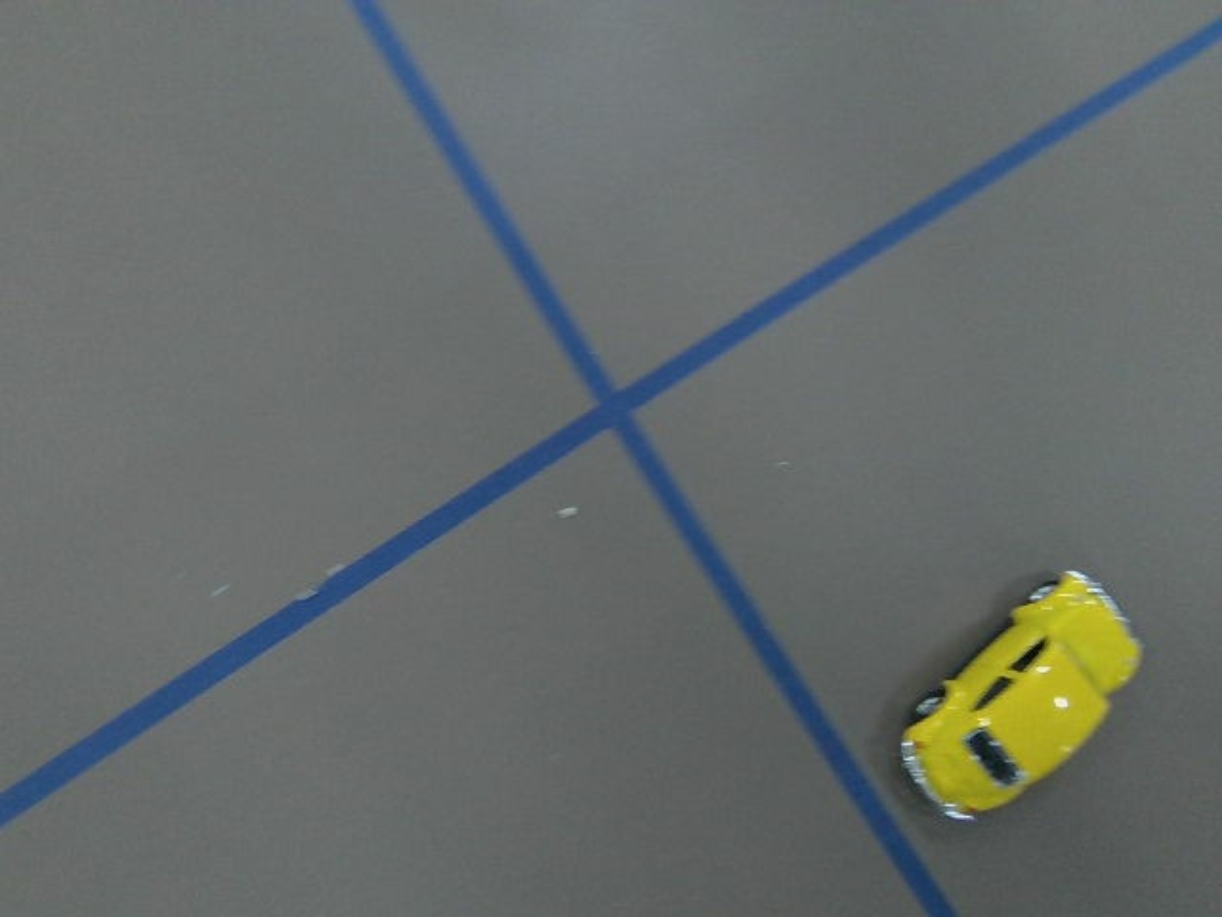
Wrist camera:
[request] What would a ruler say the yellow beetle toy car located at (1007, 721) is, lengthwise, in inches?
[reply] 4.5 inches.
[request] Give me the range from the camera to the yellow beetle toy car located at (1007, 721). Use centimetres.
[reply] 36.1 centimetres.
